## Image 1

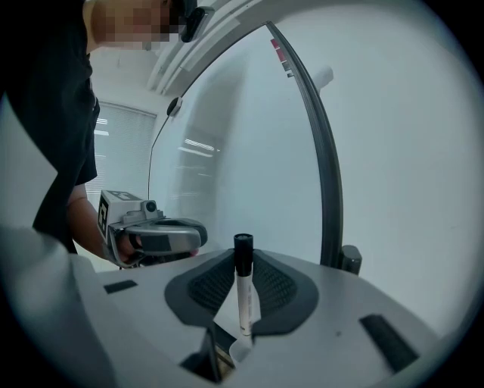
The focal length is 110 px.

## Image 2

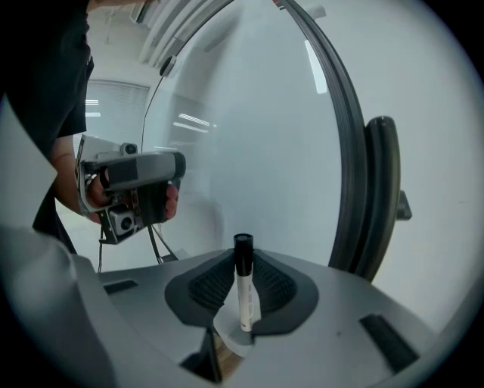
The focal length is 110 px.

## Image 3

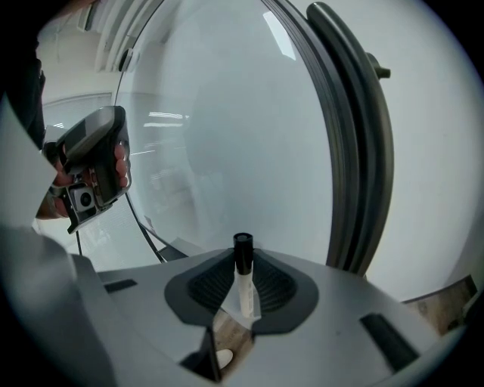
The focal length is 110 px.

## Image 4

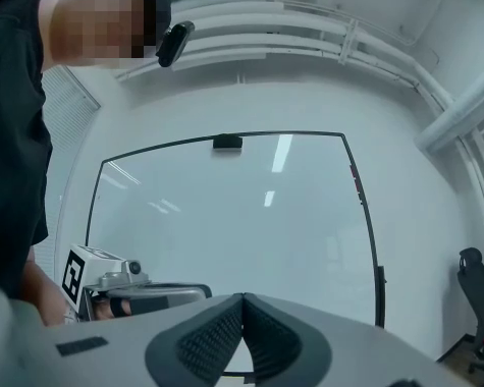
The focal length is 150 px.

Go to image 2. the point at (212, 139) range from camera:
166 millimetres
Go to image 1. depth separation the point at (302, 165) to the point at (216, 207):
101 millimetres
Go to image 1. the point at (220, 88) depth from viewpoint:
228 millimetres
